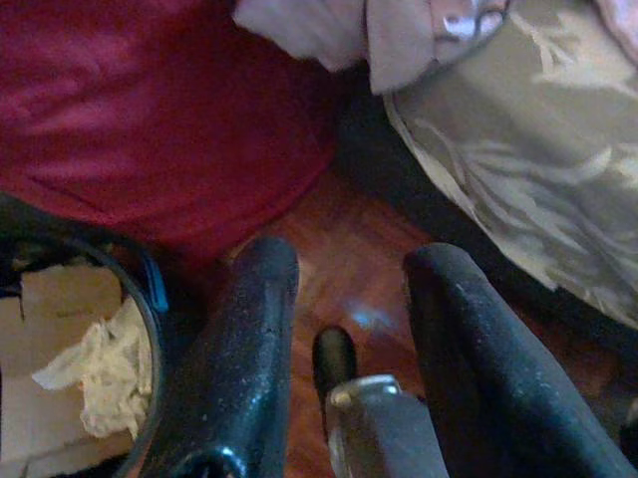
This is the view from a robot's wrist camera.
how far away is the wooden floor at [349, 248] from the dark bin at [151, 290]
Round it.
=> Just about 34 centimeters.
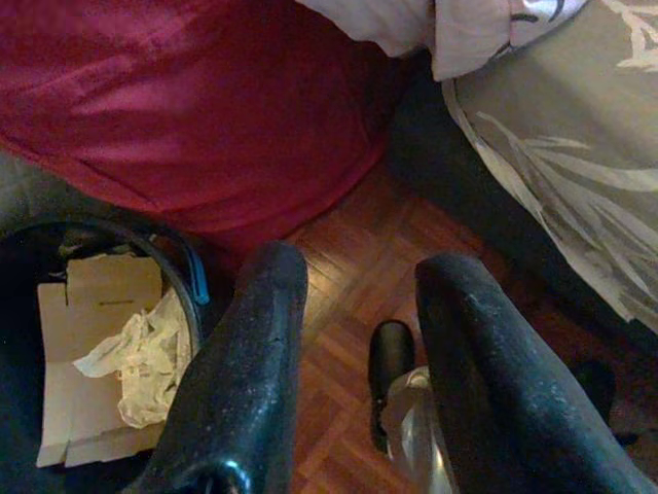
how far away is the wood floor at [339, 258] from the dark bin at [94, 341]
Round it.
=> Just about 36 centimeters.
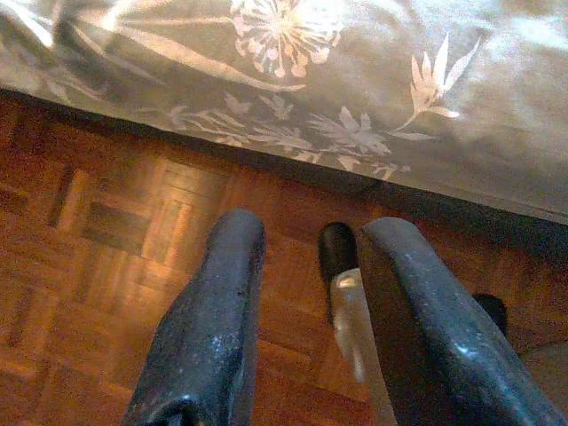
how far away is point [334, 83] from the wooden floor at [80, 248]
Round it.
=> Just about 66 centimeters.
